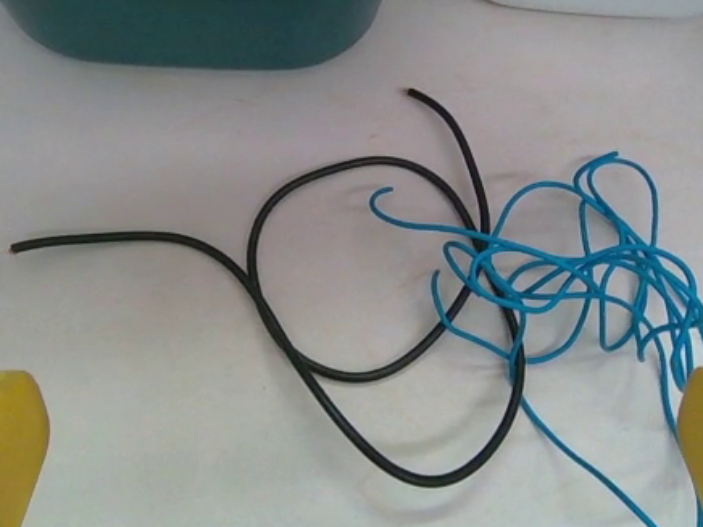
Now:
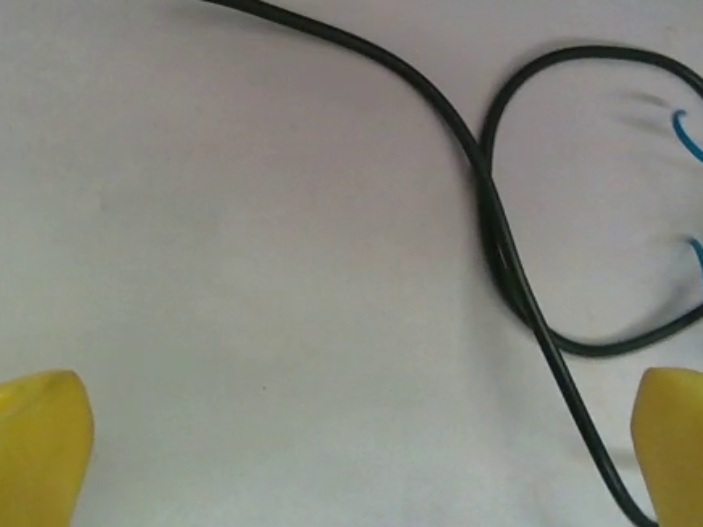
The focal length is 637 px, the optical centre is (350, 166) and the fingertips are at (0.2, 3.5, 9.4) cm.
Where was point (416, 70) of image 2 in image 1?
[190, 236]
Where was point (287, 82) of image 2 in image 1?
[106, 277]
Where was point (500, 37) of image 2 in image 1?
[245, 192]
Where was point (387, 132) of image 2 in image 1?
[181, 283]
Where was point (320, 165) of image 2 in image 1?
[140, 320]
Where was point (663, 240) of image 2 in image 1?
[413, 279]
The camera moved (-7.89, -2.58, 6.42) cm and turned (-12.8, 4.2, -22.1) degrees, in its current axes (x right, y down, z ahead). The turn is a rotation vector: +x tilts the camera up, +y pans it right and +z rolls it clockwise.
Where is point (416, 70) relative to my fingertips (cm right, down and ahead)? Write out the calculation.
Same point in image 1: (190, 236)
Lens distortion: small
With the camera's turn undone = (190, 236) rotated by (12.8, -4.2, 22.1) degrees = (151, 20)
Shift in x = 151 - 416 = -265 px
Pixels from centre = 151 - 350 = -199 px
Depth = (focal length * move right - pixels from centre * move ahead) / shift = (637 * (-7.89) - (-199) * 6.42) / (-265) = (-5025.93 - (-1277.58)) / (-265) = -3748.35 / (-265) = 14.1 cm
Right of the camera = (x - centre x) * depth / focal length = (416 - 350) * 14.1 / 637 = 1.5 cm
Down from the camera = (y - centre y) * depth / focal length = (70 - 166) * 14.1 / 637 = -2.1 cm
From the fingertips = (right, down, depth) - fingertips = (1.5, -2.1, 14.1) - (0.2, 3.5, 9.4) = (1.3, -5.6, 4.7) cm
Would closing now pinch that exact spot? no
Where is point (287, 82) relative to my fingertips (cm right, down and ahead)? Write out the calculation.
Same point in image 1: (106, 277)
Lens distortion: small
With the camera's turn undone = (106, 277) rotated by (12.8, -4.2, 22.1) degrees = (54, 26)
Shift in x = 54 - 287 = -233 px
Pixels from centre = 54 - 350 = -296 px
Depth = (focal length * move right - pixels from centre * move ahead) / shift = (637 * (-7.89) - (-296) * 6.42) / (-233) = (-5025.93 - (-1900.32)) / (-233) = -3125.61 / (-233) = 13.4 cm
Right of the camera = (x - centre x) * depth / focal length = (287 - 350) * 13.4 / 637 = -1.3 cm
Down from the camera = (y - centre y) * depth / focal length = (82 - 166) * 13.4 / 637 = -1.8 cm
From the fingertips = (right, down, depth) - fingertips = (-1.3, -1.8, 13.4) - (0.2, 3.5, 9.4) = (-1.5, -5.3, 4.0) cm
Would closing now pinch that exact spot? no
